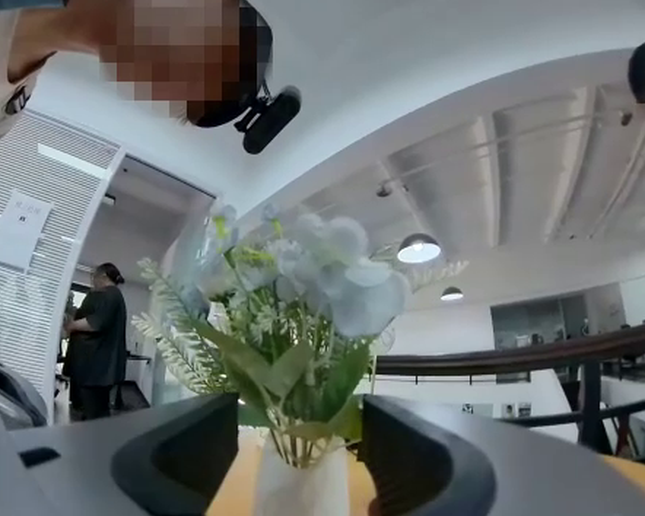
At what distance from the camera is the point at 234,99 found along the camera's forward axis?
7.84 inches

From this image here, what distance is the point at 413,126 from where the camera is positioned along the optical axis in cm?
101.6

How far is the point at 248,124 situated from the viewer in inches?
8.90

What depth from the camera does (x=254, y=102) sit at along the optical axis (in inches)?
8.23

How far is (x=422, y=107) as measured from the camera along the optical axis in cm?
92.2

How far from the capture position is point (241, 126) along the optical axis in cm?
22.5

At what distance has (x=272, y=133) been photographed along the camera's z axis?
8.79 inches
